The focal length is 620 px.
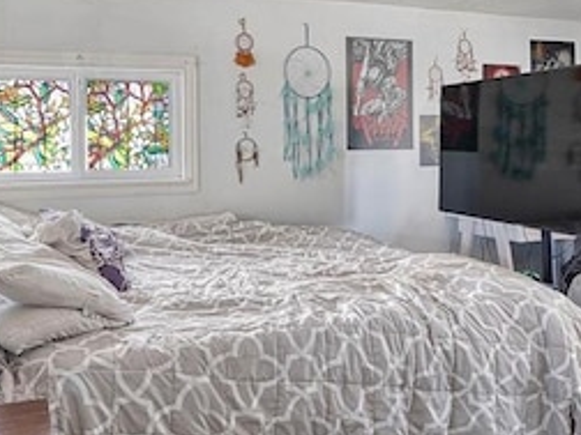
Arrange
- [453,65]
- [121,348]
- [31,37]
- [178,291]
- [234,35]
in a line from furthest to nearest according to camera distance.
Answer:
1. [453,65]
2. [234,35]
3. [31,37]
4. [178,291]
5. [121,348]

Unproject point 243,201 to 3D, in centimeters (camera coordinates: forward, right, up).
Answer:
(398, -32, 12)

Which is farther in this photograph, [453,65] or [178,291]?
[453,65]

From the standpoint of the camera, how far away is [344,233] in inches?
145

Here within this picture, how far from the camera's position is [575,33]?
515 centimetres

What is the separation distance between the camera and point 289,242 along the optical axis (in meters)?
3.51

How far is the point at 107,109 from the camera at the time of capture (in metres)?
3.54

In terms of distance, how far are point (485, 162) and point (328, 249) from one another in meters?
0.99

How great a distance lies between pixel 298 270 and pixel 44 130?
5.65 feet

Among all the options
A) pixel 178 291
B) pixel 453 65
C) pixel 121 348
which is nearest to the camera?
pixel 121 348

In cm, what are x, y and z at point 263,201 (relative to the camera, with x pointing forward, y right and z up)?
(404, -19, 12)

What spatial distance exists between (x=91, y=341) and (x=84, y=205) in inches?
74.1

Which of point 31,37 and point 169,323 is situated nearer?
point 169,323

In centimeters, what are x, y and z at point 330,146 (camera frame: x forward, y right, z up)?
(425, 25, 50)

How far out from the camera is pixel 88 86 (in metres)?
3.47

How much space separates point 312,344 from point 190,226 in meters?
1.72

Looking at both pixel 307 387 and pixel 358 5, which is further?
pixel 358 5

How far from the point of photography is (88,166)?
11.5 feet

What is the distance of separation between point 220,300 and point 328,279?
50cm

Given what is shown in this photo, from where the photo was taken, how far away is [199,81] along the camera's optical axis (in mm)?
3735

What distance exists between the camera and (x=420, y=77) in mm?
4545

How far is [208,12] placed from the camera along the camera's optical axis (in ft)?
12.2

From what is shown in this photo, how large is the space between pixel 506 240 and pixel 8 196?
122 inches
